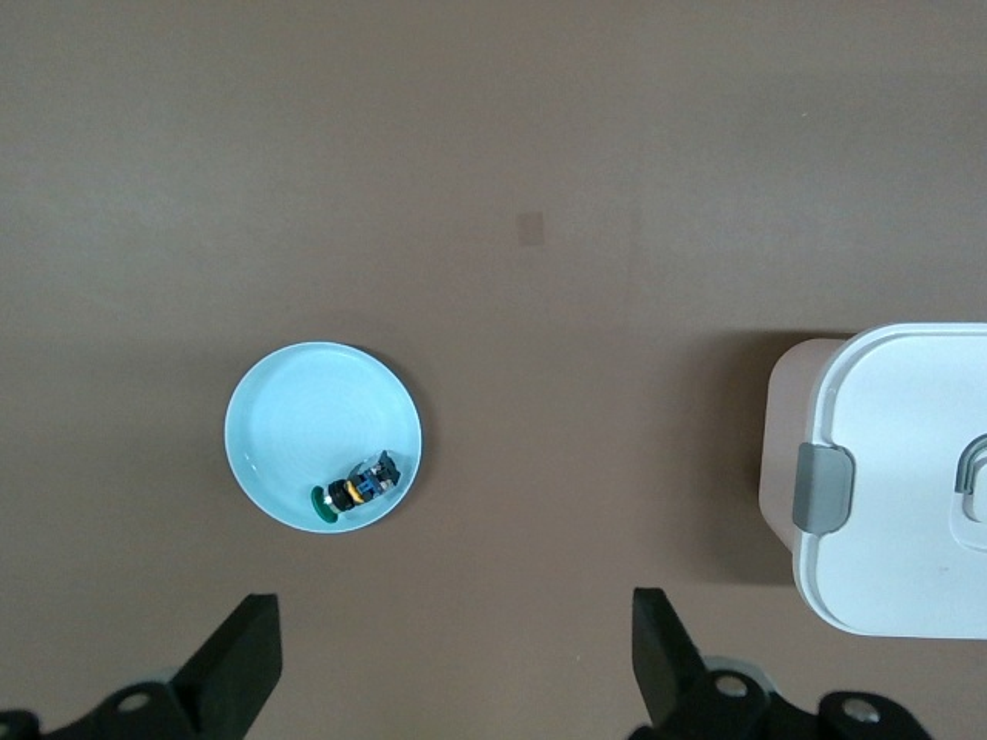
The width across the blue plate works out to 18.3 cm.
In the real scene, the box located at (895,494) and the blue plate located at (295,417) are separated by 49.9 cm, point to point.
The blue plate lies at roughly 56.2 cm from the camera.
